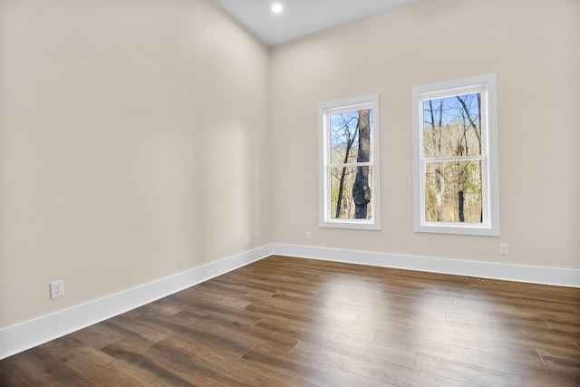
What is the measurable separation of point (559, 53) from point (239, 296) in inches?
158

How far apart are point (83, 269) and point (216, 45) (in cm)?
280

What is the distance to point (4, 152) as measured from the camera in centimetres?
169

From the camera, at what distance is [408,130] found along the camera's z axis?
3471 millimetres

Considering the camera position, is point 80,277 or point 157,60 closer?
point 80,277

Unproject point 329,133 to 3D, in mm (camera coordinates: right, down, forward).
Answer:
(587, -890, 4102)

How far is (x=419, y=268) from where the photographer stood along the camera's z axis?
340 cm

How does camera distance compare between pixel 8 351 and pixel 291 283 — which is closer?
pixel 8 351

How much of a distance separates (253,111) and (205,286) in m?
2.49

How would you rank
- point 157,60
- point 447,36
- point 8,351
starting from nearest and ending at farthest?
point 8,351 → point 157,60 → point 447,36

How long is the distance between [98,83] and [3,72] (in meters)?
0.57

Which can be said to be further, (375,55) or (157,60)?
(375,55)

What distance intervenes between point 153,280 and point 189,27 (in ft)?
8.77

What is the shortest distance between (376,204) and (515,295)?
1.65 metres

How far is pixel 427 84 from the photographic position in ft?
11.0

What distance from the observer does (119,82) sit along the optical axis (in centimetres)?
233

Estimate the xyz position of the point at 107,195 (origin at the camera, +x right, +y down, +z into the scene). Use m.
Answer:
(-1.49, 0.01, 2.24)

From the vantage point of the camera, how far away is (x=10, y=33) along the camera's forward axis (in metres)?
1.72

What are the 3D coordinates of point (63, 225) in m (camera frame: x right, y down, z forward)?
(-1.63, 0.23, 1.98)

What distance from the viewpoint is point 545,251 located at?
286 cm

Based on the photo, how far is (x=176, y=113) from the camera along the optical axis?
112 inches

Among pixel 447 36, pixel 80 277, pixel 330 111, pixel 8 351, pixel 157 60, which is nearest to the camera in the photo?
pixel 8 351

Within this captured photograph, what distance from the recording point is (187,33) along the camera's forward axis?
9.78 ft
